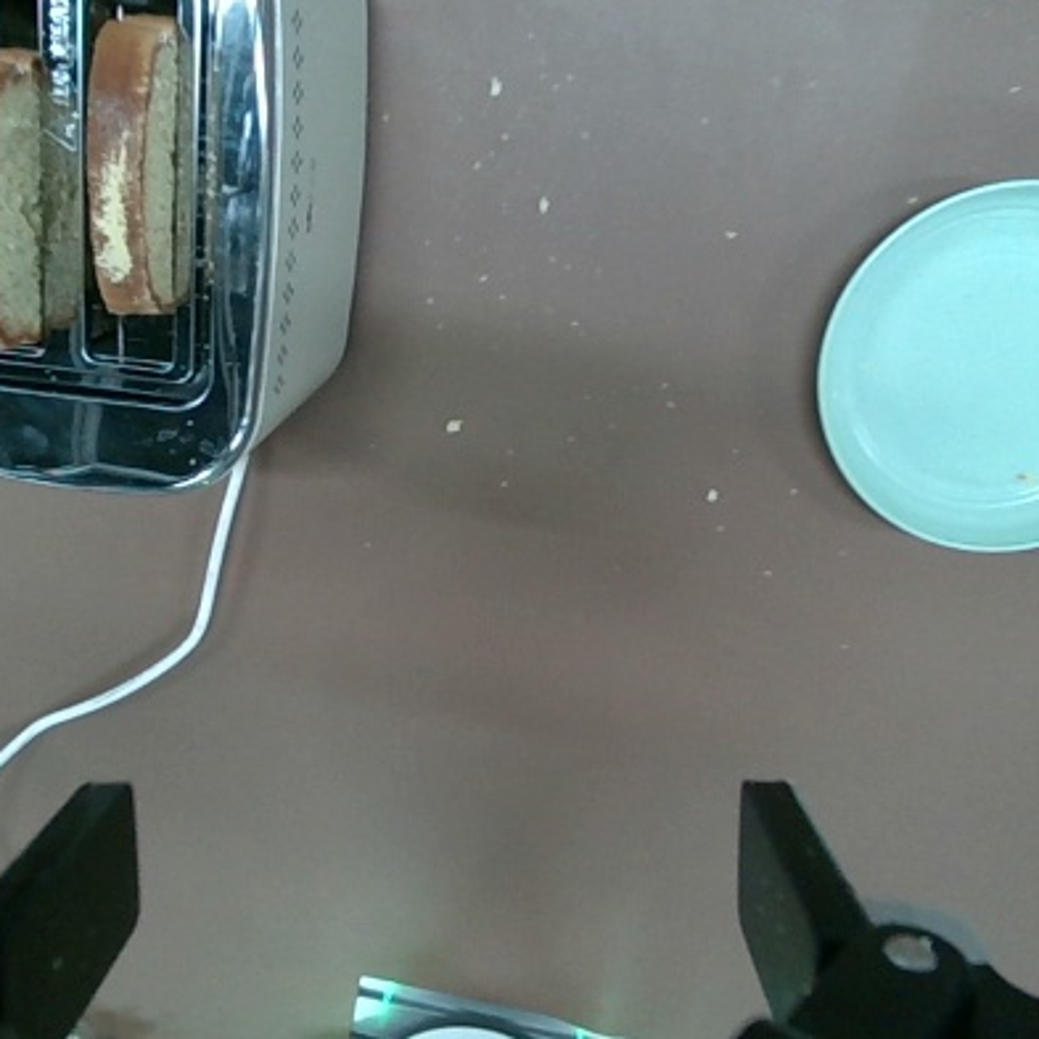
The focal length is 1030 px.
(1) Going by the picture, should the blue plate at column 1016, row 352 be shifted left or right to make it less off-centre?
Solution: left
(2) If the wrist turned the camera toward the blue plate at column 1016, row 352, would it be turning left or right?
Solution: right
